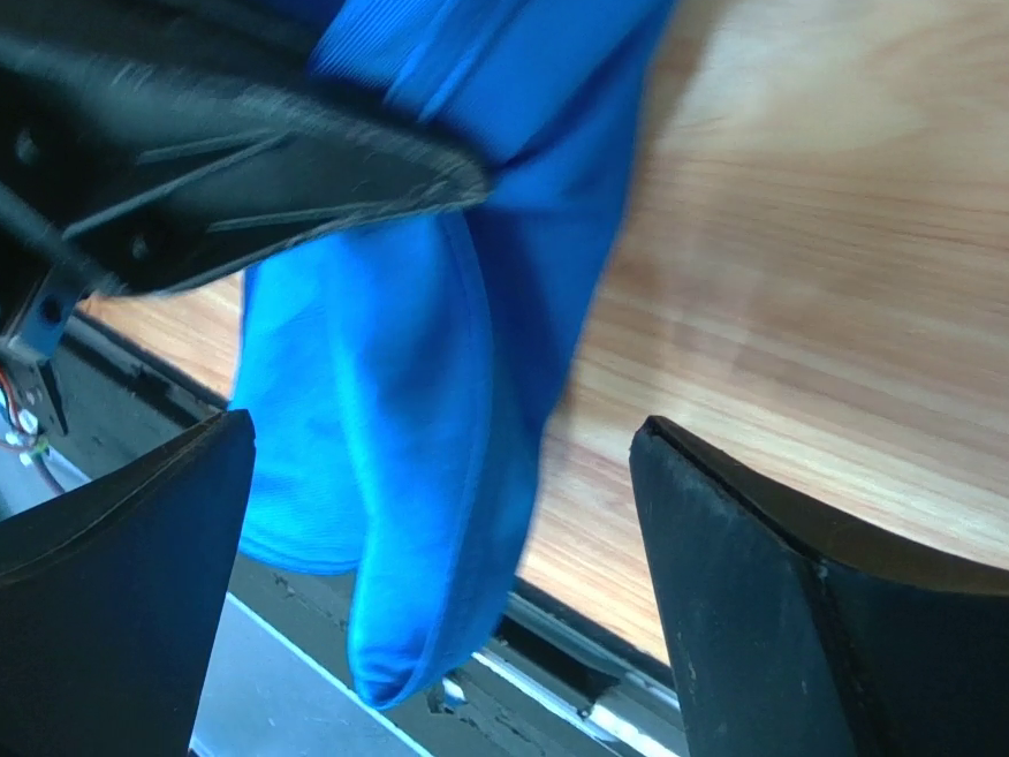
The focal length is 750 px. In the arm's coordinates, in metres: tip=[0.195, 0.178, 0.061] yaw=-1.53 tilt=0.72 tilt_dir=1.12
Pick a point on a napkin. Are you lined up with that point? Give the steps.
Napkin: pixel (440, 394)
Spot straight below the gripper: (494, 379)
Offset right in the picture ≈ -0.010 m
Offset up in the picture ≈ -0.006 m
Picture right, in the arm's axes = (cos(yaw), sin(yaw)) = (cos(-1.53), sin(-1.53)) = (0.041, -0.999)
Picture up, in the arm's axes = (-sin(yaw), cos(yaw)) = (0.999, 0.041)
Move = offset right × picture right + offset up × picture up = -0.010 × (0.041, -0.999) + (-0.006) × (0.999, 0.041) = (-0.006, 0.010) m
Target = tip + move = (0.195, 0.178) + (-0.006, 0.010) = (0.189, 0.188) m
Length of the move = √((-0.006)² + 0.010²) = 0.012 m
Lined up (within 0.02 m)? 0.012 < 0.02, so yes
